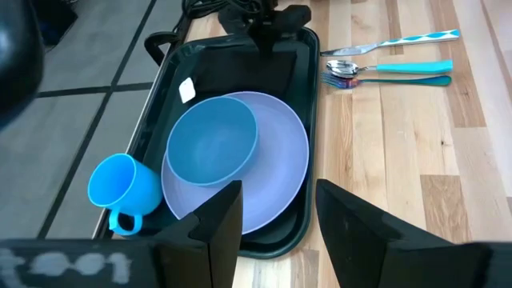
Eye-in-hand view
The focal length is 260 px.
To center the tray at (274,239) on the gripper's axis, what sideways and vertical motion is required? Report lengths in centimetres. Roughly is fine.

right 1 cm / down 20 cm

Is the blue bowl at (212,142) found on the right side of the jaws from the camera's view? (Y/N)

N

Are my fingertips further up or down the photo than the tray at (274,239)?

up

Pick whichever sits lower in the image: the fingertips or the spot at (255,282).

the spot at (255,282)

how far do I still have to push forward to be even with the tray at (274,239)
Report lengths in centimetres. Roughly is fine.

21 cm

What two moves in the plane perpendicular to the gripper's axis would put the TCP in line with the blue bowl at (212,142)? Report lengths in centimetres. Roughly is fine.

left 9 cm / down 9 cm

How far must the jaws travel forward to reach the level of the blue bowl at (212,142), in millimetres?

332 mm

